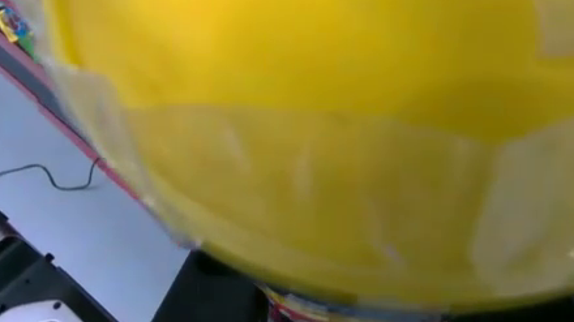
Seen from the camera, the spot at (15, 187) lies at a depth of 150cm.
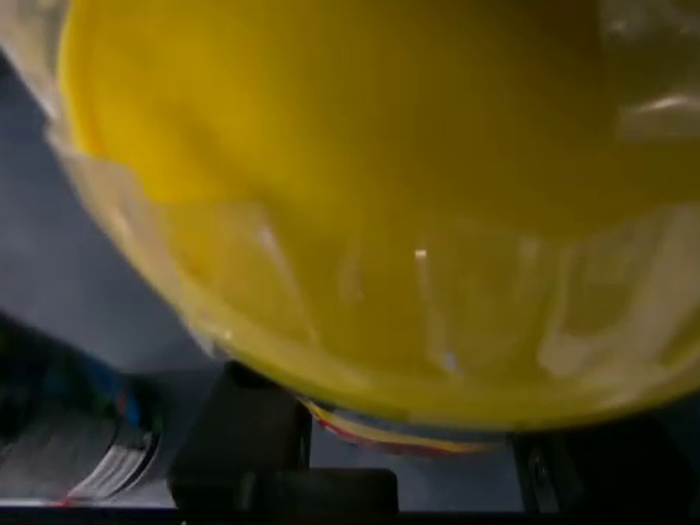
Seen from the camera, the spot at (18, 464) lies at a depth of 17cm.
